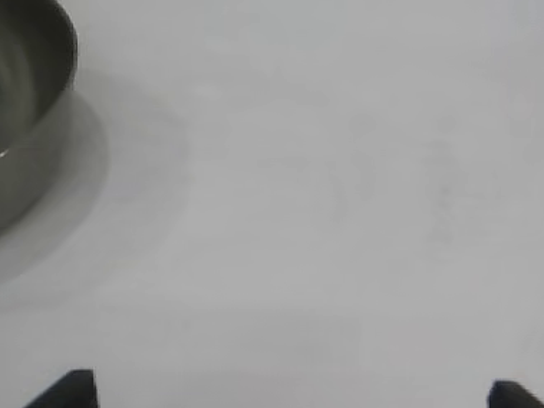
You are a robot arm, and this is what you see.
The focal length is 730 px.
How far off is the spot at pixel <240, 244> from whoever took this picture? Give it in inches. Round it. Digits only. 17
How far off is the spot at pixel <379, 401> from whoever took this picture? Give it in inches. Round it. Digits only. 14
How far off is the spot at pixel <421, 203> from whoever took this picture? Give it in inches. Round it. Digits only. 18
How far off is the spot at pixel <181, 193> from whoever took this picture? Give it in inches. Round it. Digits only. 19
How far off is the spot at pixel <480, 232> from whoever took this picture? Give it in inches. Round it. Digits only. 17
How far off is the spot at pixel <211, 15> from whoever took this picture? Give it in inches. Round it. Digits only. 24
